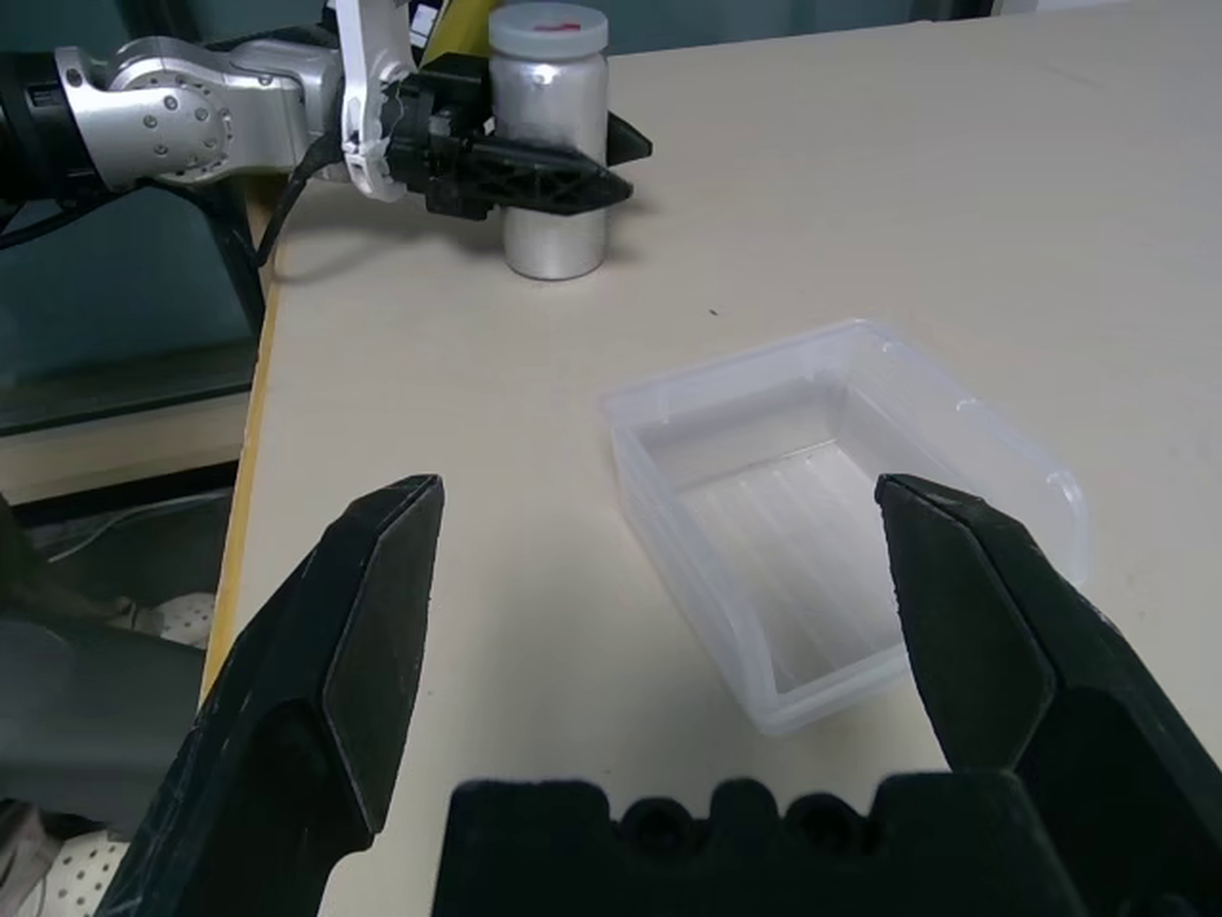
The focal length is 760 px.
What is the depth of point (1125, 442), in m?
0.26
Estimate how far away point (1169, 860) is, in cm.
6.5
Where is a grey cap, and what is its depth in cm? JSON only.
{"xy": [527, 29], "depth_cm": 31.8}
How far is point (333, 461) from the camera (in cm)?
27.2
